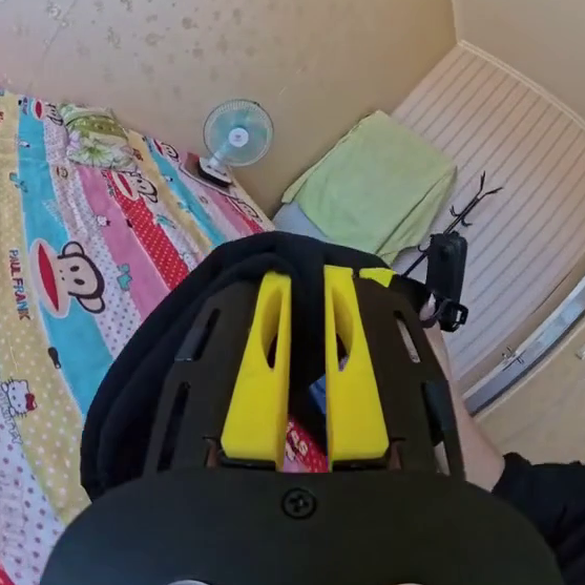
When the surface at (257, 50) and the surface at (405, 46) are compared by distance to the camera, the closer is the surface at (257, 50).
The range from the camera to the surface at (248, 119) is 1.34 metres.
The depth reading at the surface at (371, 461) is 0.06 metres.
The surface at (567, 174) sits 1.67 metres from the camera.
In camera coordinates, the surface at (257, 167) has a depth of 2.01 metres.
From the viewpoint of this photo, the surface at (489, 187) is 2.02 metres away.
